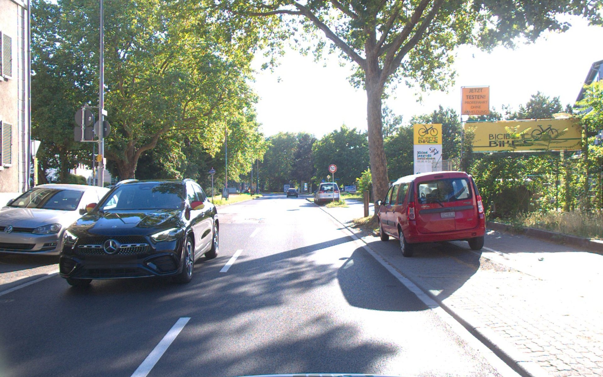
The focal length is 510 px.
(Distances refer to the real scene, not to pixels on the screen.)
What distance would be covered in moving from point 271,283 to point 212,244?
2.89 meters

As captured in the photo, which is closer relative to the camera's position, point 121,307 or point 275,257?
point 121,307

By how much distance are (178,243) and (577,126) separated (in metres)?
15.7

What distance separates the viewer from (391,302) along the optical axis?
658 centimetres

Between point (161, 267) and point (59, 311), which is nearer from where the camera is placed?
point (59, 311)

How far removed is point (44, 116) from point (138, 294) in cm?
3235

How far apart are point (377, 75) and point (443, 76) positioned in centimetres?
669

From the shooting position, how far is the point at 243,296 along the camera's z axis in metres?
6.92

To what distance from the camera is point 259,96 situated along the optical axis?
43.6 m

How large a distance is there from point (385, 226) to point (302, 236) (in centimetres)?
275

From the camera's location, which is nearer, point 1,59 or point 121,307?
point 121,307

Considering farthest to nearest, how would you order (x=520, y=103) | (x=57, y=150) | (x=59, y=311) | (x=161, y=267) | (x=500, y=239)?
(x=520, y=103)
(x=57, y=150)
(x=500, y=239)
(x=161, y=267)
(x=59, y=311)

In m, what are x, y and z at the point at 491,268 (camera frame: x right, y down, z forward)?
(3.12, 1.35, 8.59)

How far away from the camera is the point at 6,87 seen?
17.0m

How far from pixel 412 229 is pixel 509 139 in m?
10.3

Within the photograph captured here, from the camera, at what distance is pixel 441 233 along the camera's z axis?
394 inches

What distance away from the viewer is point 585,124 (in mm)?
17869

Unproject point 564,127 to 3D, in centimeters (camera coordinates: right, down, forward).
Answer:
(924, -198, 1813)

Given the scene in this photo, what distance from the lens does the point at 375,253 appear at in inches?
439

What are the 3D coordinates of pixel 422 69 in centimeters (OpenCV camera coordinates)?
(456, -434, 1992)

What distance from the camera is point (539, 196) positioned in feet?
63.6

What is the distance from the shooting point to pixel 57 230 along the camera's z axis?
32.7ft

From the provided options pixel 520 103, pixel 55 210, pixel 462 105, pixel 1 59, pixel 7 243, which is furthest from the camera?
pixel 520 103
